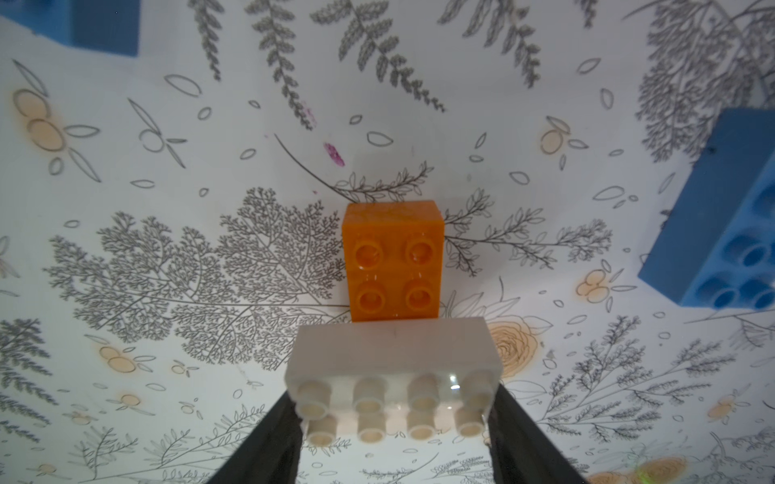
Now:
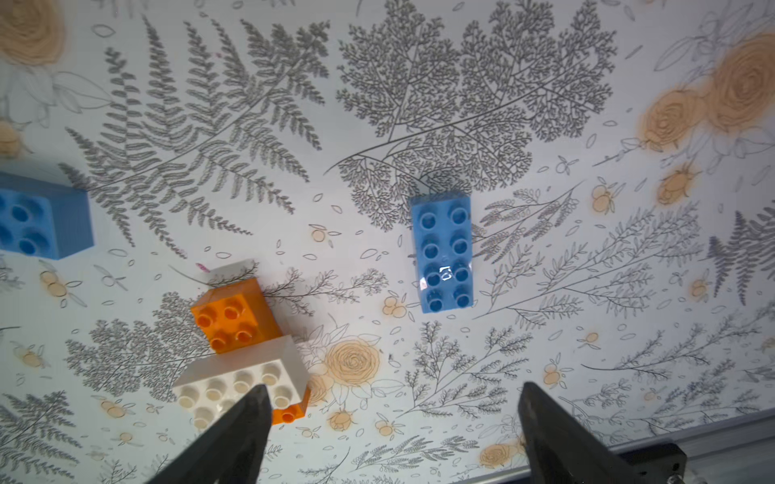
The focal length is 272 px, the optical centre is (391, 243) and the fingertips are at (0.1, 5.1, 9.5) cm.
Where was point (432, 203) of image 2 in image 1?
out of view
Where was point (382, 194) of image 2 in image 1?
[692, 90]
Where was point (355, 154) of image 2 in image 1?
out of view
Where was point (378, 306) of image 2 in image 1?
[574, 281]
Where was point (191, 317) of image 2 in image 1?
[290, 240]
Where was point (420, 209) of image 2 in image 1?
out of view
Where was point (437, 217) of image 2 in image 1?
out of view
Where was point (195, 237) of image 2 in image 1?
[341, 89]
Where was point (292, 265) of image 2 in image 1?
[484, 186]
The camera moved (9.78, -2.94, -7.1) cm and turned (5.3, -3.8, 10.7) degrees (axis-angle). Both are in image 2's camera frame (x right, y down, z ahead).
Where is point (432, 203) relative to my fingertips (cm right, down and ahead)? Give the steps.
Same point in image 1: out of view, so can't triangulate
Depth by eye ≈ 14.0 cm
Right of the camera = (x - centre x) · depth / focal length = (432 - 391) · 14.0 / 272 = 2.1 cm
Down from the camera = (y - centre y) · depth / focal length = (203 - 243) · 14.0 / 272 = -2.1 cm
From the fingertips = (right, down, depth) - fingertips = (2.1, -2.1, 14.0) - (0.1, 5.1, 9.5) = (2.0, -7.2, 4.5) cm
Would the fingertips close on that exact spot? no
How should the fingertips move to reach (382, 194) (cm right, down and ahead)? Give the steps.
Same point in image 1: (692, 90)
Lens distortion: small
Without the rotation = (692, 90) rotated by (-5.3, 3.8, -10.7) degrees = (683, 57)
Disparity in x = 683 - 382 = 301 px
Pixels from centre = 683 - 391 = 292 px
Depth = (focal length · move right - pixels from centre · move ahead) / disparity = (272 · 9.78 - 292 · (-7.1)) / 301 = (2660.16 - (-2073.2)) / 301 = 4733.36 / 301 = 15.7 cm
Right of the camera ≈ -0.5 cm
Down from the camera ≈ -2.6 cm
From the fingertips = (right, down, depth) - fingertips = (-0.5, -2.6, 15.7) - (0.1, 5.1, 9.5) = (-0.6, -7.7, 6.2) cm
Would the fingertips close on that exact spot? no
